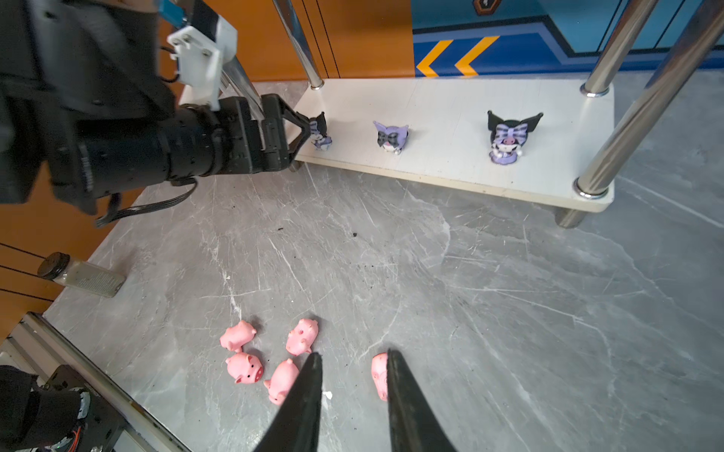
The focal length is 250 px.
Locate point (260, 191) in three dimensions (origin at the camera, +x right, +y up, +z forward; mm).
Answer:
(-191, 51, 524)

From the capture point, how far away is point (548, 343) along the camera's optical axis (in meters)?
0.278

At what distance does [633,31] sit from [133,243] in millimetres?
872

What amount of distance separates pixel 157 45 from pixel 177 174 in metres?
0.091

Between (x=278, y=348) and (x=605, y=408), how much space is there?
36.5 centimetres

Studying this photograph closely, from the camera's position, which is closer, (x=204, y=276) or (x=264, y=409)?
(x=264, y=409)

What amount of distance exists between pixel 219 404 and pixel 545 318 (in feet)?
1.385

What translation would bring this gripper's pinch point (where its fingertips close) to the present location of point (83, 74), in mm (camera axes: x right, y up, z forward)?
(-146, 124, 44)

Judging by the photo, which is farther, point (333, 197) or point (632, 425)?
point (333, 197)

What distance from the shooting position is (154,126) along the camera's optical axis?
0.192 meters

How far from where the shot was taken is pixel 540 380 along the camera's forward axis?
264 mm

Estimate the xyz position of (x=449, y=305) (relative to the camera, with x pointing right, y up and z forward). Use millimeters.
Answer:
(122, -103, 323)

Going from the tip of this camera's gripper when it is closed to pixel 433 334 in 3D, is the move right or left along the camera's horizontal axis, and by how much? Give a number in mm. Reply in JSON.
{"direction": "right", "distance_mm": 100}

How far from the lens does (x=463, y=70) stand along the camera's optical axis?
55.0 cm

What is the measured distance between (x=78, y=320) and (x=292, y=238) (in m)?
0.454

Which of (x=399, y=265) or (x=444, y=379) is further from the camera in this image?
(x=399, y=265)

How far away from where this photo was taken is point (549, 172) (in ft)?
0.992

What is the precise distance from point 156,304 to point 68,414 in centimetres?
15.8

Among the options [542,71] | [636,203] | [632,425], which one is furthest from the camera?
[542,71]

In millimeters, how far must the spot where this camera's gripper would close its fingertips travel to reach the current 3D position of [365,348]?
255

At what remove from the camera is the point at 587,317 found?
27.9cm

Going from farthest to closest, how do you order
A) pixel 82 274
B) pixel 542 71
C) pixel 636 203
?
pixel 542 71 → pixel 82 274 → pixel 636 203

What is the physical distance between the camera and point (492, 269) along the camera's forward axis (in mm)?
330

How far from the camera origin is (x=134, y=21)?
13.8 centimetres

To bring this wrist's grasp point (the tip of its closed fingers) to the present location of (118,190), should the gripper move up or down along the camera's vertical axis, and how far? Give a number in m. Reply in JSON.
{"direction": "up", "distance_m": 0.069}

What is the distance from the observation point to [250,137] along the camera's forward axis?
0.784 ft

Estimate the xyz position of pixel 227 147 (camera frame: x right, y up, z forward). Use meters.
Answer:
(-0.121, 0.064, 0.243)
